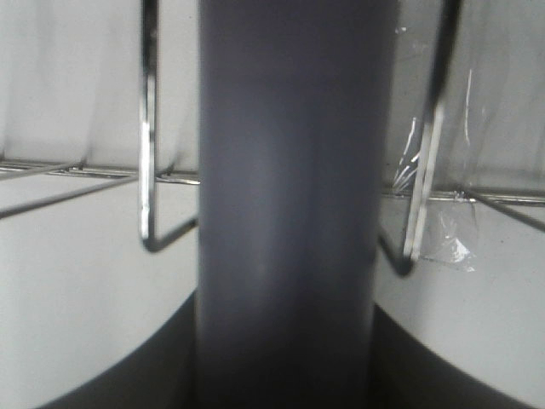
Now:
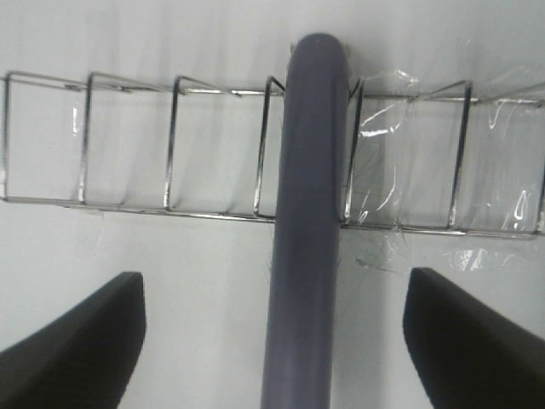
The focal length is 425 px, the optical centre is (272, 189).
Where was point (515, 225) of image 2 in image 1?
out of view
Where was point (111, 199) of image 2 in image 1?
out of view
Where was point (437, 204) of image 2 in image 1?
[533, 153]
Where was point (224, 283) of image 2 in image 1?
[179, 276]
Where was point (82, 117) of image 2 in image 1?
out of view
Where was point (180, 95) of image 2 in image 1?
out of view
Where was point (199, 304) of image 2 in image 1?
[144, 305]
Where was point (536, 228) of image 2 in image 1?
out of view
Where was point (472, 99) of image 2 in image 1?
out of view
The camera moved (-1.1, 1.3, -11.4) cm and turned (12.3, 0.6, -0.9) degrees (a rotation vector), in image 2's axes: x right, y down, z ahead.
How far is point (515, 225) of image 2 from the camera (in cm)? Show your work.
In image 1: out of view, so can't triangulate
Depth ≈ 26.2 cm
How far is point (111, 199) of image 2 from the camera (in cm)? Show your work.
In image 1: out of view, so can't triangulate
Depth ≈ 29.9 cm
